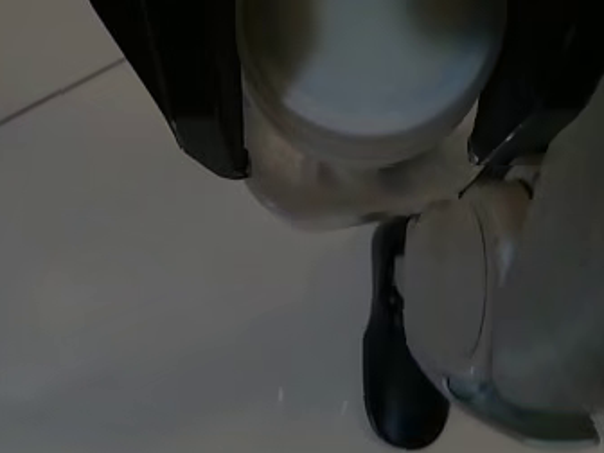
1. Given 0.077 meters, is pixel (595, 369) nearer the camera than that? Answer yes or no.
no
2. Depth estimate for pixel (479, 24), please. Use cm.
The camera is 9.1 centimeters from pixel (479, 24).
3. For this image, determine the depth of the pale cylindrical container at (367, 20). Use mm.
It's roughly 90 millimeters from the lens.
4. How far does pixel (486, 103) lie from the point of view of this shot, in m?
It's roughly 0.100 meters from the lens.
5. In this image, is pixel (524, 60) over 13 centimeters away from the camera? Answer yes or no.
no
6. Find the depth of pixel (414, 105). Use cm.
Roughly 9.3 centimeters from the viewpoint.
